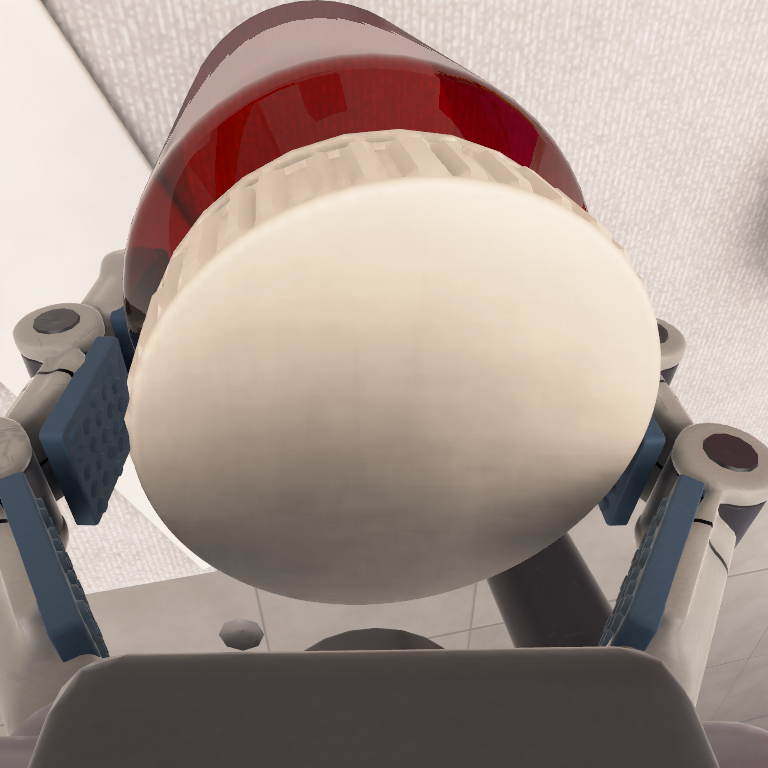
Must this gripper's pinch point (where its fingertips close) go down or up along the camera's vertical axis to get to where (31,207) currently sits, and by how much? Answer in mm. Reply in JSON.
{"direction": "up", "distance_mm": 57}

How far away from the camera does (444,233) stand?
0.066 m

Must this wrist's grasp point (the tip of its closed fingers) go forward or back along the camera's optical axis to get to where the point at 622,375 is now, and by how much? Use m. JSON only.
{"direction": "back", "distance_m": 0.057}

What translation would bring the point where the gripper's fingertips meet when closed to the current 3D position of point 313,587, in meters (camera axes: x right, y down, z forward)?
(-0.005, 0.047, -0.042)

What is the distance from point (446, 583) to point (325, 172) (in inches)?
2.69

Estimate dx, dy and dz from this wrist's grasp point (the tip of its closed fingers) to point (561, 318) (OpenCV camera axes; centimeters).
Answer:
(2.8, 0.7, -6.4)

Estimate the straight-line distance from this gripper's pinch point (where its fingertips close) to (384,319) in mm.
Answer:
69

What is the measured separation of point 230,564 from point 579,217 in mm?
67

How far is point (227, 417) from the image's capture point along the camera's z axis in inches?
2.95

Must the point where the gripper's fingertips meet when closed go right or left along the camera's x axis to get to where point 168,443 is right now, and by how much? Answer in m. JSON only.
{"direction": "left", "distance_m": 0.020}

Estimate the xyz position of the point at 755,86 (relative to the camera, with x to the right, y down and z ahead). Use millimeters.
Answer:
(177, -142, 293)

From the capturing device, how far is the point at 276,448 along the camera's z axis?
0.260ft

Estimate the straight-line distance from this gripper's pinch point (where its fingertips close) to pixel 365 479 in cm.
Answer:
6.1

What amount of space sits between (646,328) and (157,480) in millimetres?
65

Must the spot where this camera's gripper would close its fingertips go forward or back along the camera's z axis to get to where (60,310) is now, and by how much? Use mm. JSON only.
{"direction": "back", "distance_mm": 26}

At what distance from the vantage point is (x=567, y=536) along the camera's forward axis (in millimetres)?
730

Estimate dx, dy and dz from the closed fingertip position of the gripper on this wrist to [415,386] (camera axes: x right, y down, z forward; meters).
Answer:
(0.010, 0.016, -0.062)

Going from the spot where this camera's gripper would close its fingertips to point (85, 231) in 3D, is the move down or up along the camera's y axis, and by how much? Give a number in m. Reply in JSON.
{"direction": "up", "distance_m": 0.050}

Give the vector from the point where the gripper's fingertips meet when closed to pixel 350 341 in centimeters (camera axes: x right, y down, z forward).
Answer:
(0.2, 1.0, -6.7)

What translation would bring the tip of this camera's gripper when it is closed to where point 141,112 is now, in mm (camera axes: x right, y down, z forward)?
(-91, -93, 107)
